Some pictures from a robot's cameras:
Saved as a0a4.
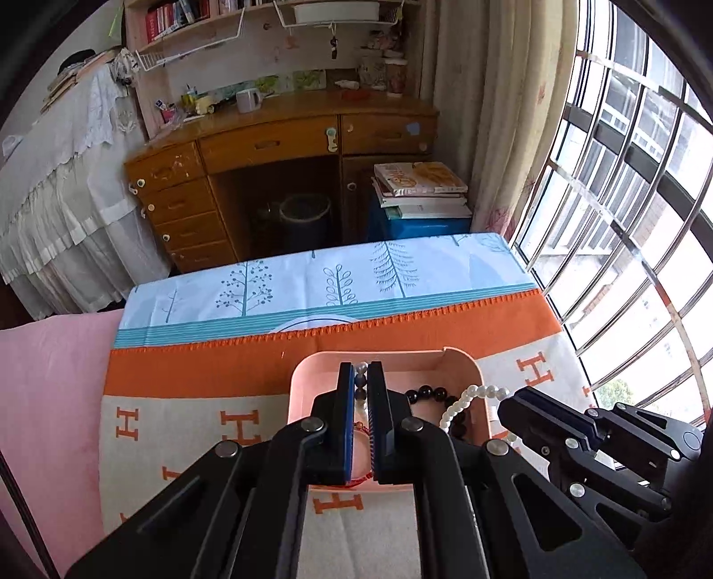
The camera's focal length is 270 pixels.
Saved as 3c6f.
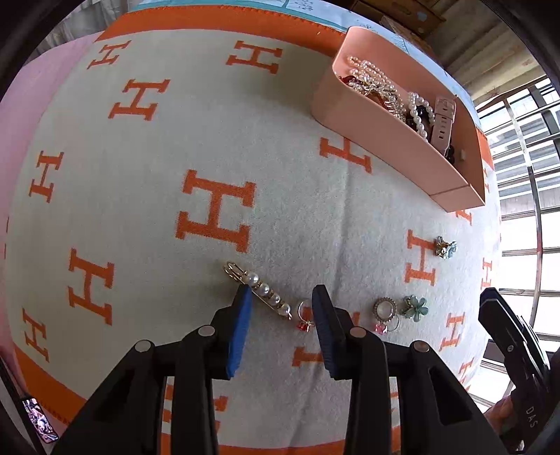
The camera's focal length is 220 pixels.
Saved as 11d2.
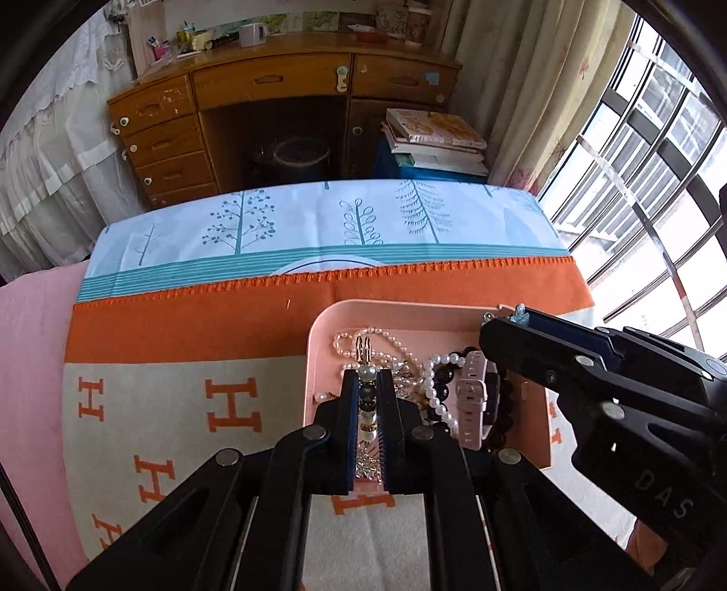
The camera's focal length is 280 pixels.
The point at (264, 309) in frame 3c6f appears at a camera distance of 13 centimetres.
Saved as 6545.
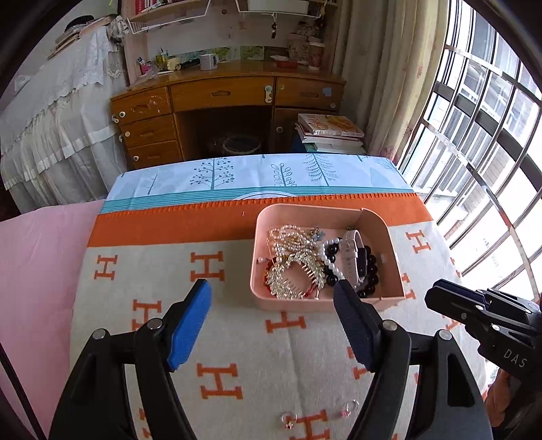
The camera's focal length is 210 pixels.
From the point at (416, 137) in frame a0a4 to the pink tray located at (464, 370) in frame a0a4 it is 86 centimetres.
